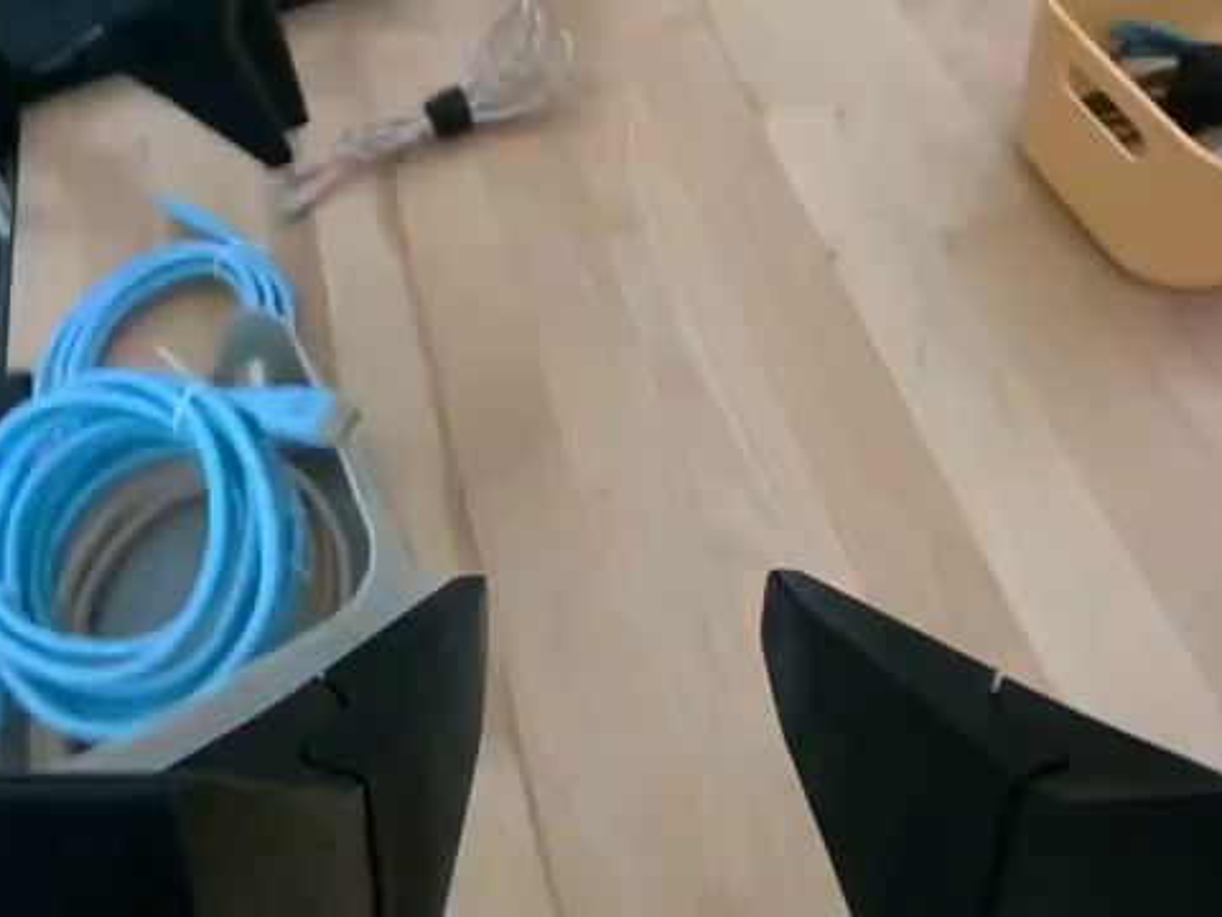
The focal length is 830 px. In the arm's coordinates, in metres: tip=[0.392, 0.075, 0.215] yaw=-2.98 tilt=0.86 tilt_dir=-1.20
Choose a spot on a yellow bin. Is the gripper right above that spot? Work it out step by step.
Yellow bin: pixel (1192, 220)
Where the gripper would land: (712, 784)
Offset right in the picture ~ 0.190 m
Offset up in the picture ~ 0.181 m
Picture right, in the arm's axes = (cos(yaw), sin(yaw)) = (cos(-2.98), sin(-2.98)) = (-0.987, -0.161)
Picture up, in the arm's axes = (-sin(yaw), cos(yaw)) = (0.161, -0.987)
Move = offset right * picture right + offset up * picture up = 0.190 * (-0.987, -0.161) + 0.181 * (0.161, -0.987) = (-0.158, -0.209) m
Goal = tip + move = (0.392, 0.075) + (-0.158, -0.209) = (0.234, -0.134) m
Distance to move = sqrt((-0.158)**2 + (-0.209)**2) = 0.262 m
Lined up (within 0.02 m)? 0.262 >= 0.02, so no
